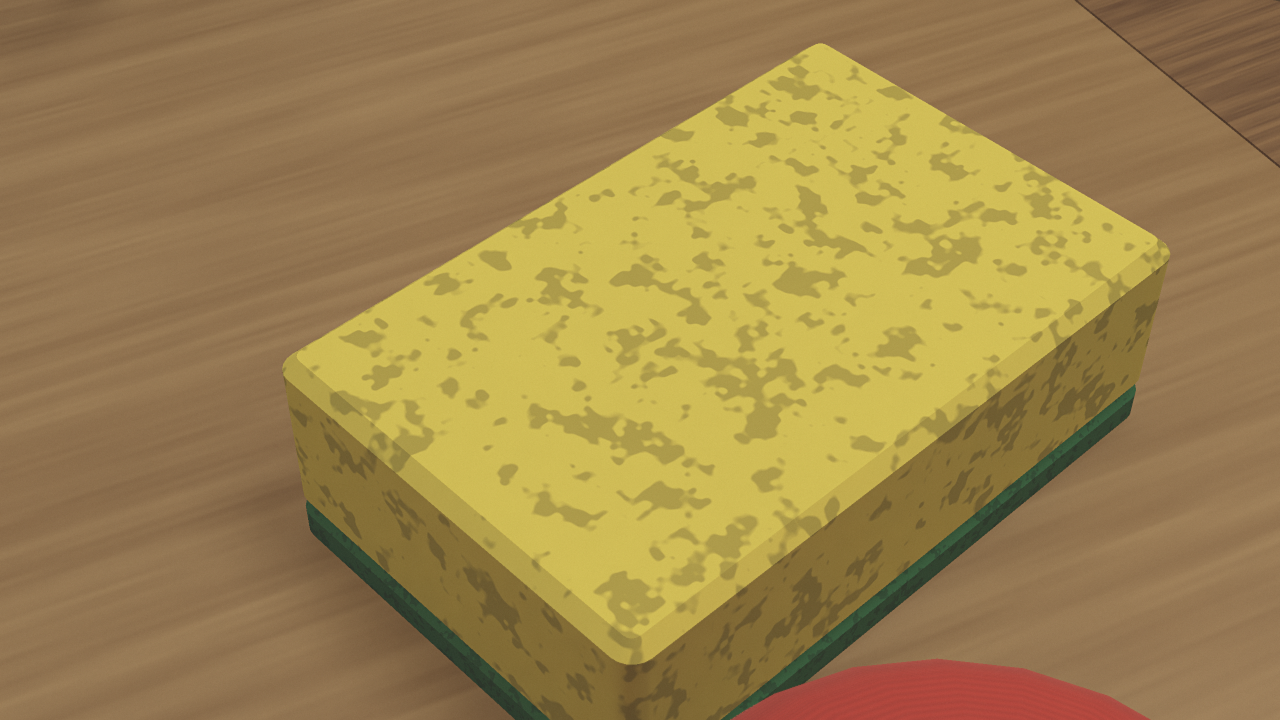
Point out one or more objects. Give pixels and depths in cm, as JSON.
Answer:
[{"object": "sponge", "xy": [722, 398], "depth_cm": 24.3}]

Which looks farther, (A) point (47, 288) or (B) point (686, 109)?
(B) point (686, 109)

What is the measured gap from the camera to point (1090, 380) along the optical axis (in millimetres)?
267

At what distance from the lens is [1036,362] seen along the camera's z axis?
0.251 m

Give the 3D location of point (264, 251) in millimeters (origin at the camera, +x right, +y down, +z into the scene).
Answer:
(-58, -17, 312)

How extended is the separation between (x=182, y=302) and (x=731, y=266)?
0.092 meters

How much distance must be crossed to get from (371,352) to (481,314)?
1.5 cm

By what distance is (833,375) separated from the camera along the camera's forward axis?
24.6 centimetres

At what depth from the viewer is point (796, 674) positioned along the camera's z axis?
0.816ft

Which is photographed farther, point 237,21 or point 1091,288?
point 237,21

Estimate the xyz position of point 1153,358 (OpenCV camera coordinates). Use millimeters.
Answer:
(76, 0, 295)

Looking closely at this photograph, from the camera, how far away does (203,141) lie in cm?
33.1

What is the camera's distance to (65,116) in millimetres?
336

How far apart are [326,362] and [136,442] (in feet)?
0.160

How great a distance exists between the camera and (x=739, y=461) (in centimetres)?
23.6

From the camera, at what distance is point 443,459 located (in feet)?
0.775

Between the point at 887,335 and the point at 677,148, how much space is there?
0.045 metres

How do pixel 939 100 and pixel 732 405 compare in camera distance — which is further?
pixel 939 100
